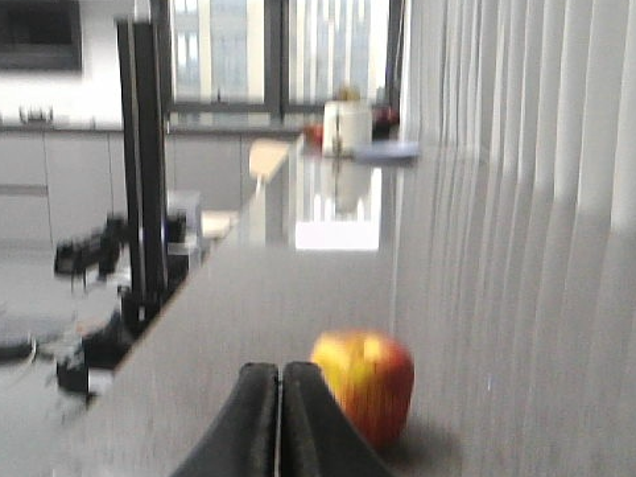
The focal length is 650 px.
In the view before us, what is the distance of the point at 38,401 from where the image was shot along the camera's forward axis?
7.458 ft

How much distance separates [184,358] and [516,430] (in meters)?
0.28

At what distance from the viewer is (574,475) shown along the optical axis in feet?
1.33

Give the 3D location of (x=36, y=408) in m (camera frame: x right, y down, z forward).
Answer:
(-0.981, 0.594, 2.219)

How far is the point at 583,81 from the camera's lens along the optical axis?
54.55 inches

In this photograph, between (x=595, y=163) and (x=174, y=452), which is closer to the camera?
(x=174, y=452)

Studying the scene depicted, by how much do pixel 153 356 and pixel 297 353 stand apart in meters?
0.13

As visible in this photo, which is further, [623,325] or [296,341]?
[623,325]

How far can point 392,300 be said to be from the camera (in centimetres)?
73.9

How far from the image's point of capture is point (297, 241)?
102.1 centimetres

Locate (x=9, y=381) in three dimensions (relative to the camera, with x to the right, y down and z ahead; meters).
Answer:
(-1.170, 0.543, 2.417)

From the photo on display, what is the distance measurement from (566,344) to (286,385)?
56.6cm

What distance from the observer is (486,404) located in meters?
0.49

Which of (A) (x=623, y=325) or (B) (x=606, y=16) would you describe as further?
(B) (x=606, y=16)

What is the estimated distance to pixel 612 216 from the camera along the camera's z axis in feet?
3.92

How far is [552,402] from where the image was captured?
50.2cm

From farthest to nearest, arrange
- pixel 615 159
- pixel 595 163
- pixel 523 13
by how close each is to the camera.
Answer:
pixel 523 13 → pixel 595 163 → pixel 615 159

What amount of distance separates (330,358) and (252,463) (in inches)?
13.01

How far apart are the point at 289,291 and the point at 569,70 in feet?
3.16

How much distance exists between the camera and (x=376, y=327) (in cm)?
65.3

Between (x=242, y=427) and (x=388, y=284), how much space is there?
0.71 meters

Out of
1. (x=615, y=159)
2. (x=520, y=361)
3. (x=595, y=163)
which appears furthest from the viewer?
(x=595, y=163)

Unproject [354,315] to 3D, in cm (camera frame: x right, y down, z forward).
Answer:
(3.8, 8.1, 68.8)
